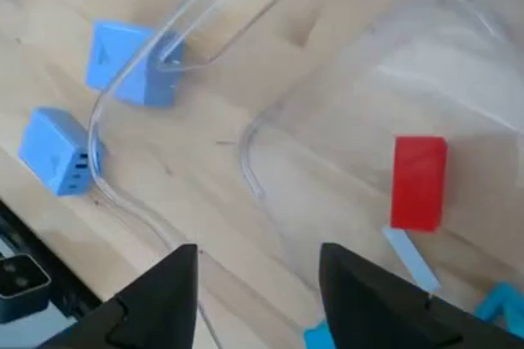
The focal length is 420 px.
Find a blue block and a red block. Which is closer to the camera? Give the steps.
Blue block: at (53, 153), depth ≈ 30.8 cm
Red block: at (420, 162), depth ≈ 16.4 cm
Compare the depths: 16.4 < 30.8
Closer: red block
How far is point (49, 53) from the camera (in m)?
0.344
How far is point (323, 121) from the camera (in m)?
0.232
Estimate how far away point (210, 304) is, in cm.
28.0
